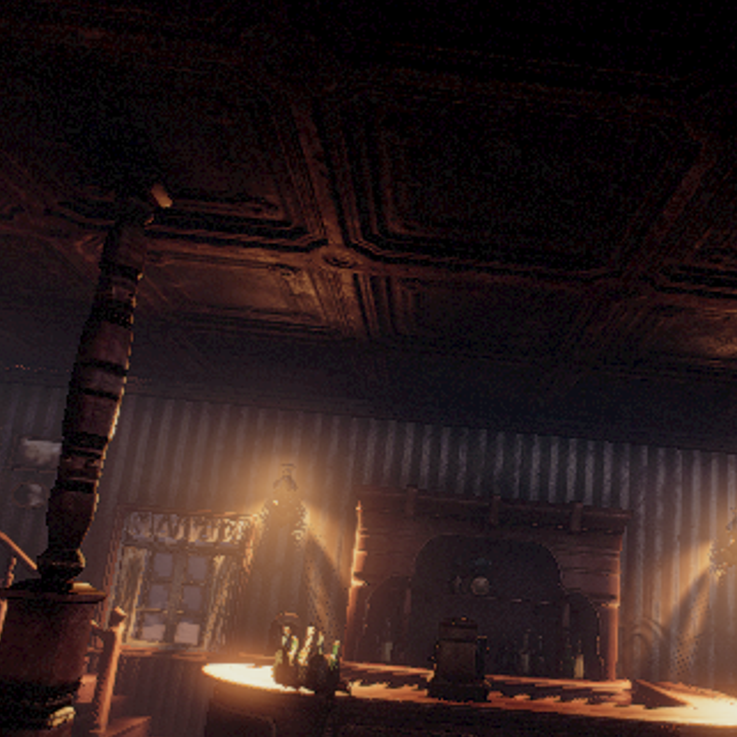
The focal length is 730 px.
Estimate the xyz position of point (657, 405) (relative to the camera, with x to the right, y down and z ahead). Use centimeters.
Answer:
(314, 40, 759)

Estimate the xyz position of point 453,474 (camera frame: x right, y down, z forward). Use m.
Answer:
(1.05, 1.28, 8.73)

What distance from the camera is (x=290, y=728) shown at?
548 centimetres

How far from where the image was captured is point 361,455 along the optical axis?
8882 mm

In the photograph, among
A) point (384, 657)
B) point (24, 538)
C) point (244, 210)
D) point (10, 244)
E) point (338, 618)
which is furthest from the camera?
point (24, 538)

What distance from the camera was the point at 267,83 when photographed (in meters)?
3.50

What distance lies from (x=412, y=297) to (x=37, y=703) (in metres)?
3.50

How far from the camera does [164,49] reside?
3405 millimetres

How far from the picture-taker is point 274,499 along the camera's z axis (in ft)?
28.9

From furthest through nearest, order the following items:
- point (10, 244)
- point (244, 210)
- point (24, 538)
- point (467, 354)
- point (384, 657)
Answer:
point (24, 538), point (384, 657), point (467, 354), point (10, 244), point (244, 210)

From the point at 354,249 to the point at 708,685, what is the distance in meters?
6.58

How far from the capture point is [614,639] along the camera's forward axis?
25.1ft

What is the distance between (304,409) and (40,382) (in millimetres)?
3099

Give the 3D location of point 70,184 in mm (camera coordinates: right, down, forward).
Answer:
(-1714, -1062, 4746)

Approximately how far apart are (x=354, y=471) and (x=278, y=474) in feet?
2.92

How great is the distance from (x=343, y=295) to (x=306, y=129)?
2.11 meters

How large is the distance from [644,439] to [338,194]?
5.81 meters

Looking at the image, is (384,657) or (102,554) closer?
(384,657)

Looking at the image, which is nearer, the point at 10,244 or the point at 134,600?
the point at 10,244

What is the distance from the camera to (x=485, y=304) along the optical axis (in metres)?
5.57

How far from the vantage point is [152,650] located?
8.36m

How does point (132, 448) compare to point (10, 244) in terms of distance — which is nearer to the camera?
point (10, 244)

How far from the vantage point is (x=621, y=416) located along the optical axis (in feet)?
27.0
